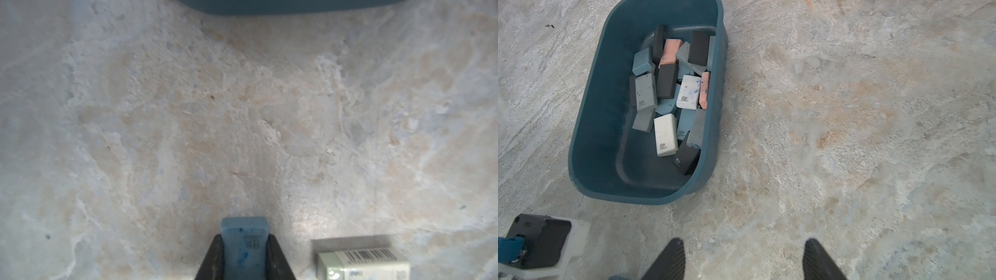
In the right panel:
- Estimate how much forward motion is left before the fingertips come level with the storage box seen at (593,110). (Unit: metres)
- 0.199 metres
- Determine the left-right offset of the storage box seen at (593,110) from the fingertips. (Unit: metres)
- left: 0.186 metres
